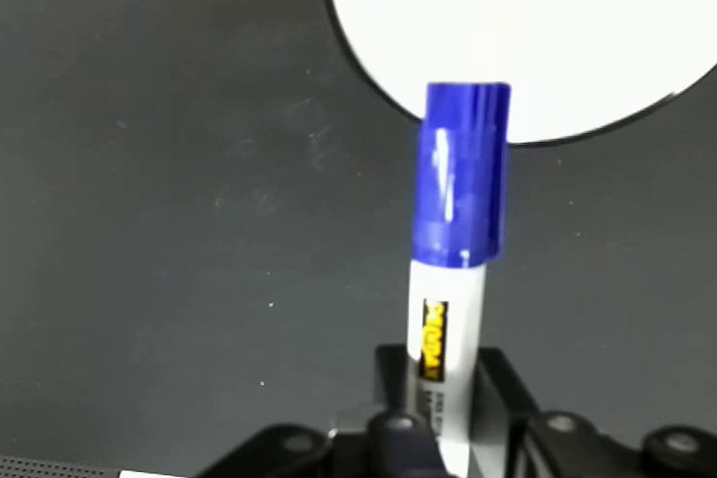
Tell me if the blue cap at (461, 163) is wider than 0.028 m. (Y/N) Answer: N.
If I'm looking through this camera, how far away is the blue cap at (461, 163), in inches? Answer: 5.6 in.
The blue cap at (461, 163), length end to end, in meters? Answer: 0.036 m.
